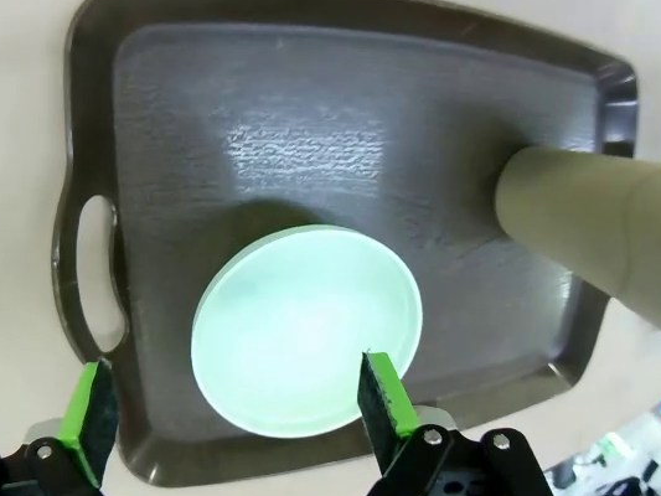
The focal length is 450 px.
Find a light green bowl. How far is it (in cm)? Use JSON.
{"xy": [315, 295], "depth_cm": 21.3}
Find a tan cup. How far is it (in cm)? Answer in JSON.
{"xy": [590, 211], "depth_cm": 18.6}
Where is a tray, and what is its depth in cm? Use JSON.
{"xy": [241, 109], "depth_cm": 22.2}
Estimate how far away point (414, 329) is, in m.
0.221
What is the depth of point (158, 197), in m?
0.227
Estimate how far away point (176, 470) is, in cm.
26.1
